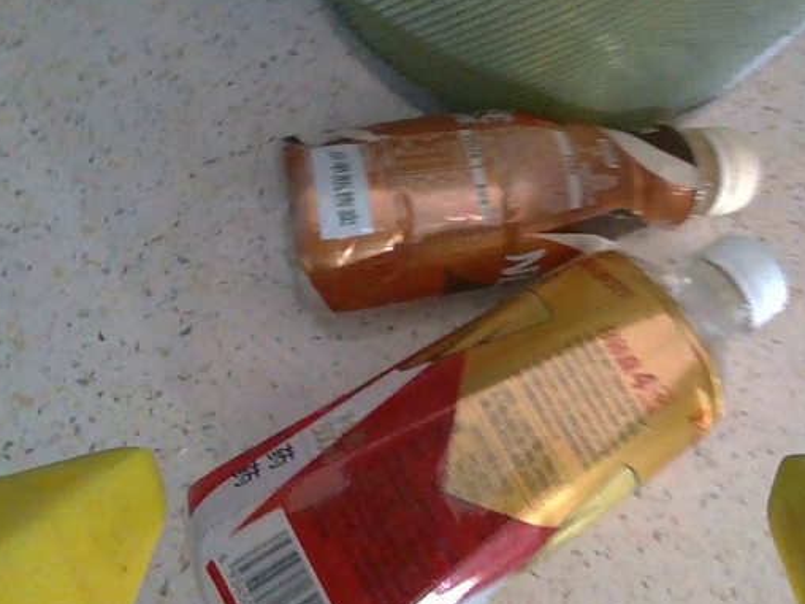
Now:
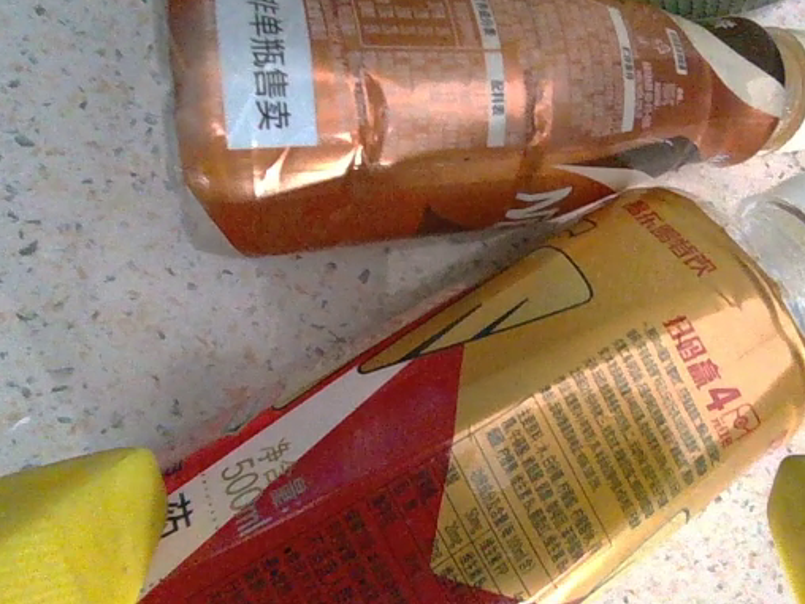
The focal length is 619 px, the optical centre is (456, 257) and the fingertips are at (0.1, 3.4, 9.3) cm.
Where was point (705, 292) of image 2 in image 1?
[628, 311]
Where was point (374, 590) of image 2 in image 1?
[410, 502]
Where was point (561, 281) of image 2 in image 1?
[532, 309]
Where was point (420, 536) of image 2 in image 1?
[438, 467]
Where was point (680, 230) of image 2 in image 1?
[612, 273]
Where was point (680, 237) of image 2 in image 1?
[612, 277]
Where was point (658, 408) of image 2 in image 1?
[597, 387]
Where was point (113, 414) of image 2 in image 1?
[242, 443]
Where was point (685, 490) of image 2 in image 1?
[622, 445]
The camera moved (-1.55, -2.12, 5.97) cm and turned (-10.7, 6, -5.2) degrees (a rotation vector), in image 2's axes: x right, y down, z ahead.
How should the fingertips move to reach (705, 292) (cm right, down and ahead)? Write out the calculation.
Same point in image 1: (628, 311)
Lens distortion: small
Without the rotation = (628, 311) rotated by (10.7, -6, 5.2) degrees = (559, 207)
Shift in x = 559 − 705 = -146 px
Pixels from centre = 559 − 456 = 103 px
Depth = (focal length × move right − pixels from centre × move ahead) / shift = (619 × (-1.55) − 103 × 5.97) / (-146) = (-959.45 − 614.91) / (-146) = -1574.36 / (-146) = 10.8 cm
Right of the camera = (x − centre x) × depth / focal length = (705 − 456) × 10.8 / 619 = 4.3 cm
Down from the camera = (y − centre y) × depth / focal length = (292 − 257) × 10.8 / 619 = 0.6 cm
From the fingertips = (right, down, depth) − fingertips = (4.3, 0.6, 10.8) − (0.1, 3.4, 9.3) = (4.2, -2.8, 1.5) cm
Would closing now pinch that exact spot? no
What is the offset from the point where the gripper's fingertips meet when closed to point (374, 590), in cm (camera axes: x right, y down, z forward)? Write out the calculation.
Same point in image 1: (410, 502)
Lens distortion: small
Without the rotation = (410, 502) rotated by (10.7, -6, 5.2) degrees = (332, 371)
Shift in y = 371 − 590 = -219 px
Pixels from centre = 371 − 257 = 114 px
Depth = (focal length × move down − pixels from centre × move ahead) / shift = (619 × (-2.12) − 114 × 5.97) / (-219) = (-1312.28 − 680.58) / (-219) = -1992.86 / (-219) = 9.1 cm
Right of the camera = (x − centre x) × depth / focal length = (374 − 456) × 9.1 / 619 = -1.2 cm
Down from the camera = (y − centre y) × depth / focal length = (590 − 257) × 9.1 / 619 = 4.9 cm
From the fingertips = (right, down, depth) − fingertips = (-1.2, 4.9, 9.1) − (0.1, 3.4, 9.3) = (-1.3, 1.5, -0.2) cm
Would closing now pinch that exact spot? maybe
